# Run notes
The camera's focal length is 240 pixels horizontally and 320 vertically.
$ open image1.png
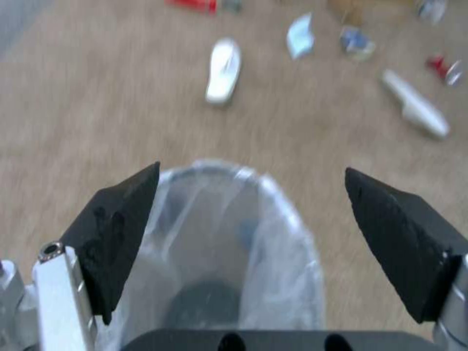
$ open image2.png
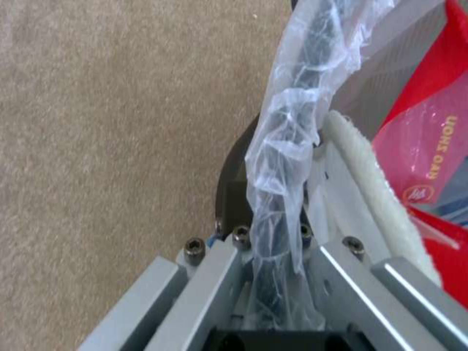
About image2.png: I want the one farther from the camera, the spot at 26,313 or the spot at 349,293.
spot at 26,313
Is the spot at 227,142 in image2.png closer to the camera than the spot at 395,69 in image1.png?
yes
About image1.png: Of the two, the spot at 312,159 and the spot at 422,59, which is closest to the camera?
spot at 312,159
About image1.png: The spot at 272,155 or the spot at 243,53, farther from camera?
spot at 243,53
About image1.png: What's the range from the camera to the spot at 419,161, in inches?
27
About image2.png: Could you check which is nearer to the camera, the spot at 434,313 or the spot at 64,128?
spot at 434,313
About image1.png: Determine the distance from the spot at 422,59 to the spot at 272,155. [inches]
30
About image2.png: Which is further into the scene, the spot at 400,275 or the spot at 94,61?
spot at 94,61
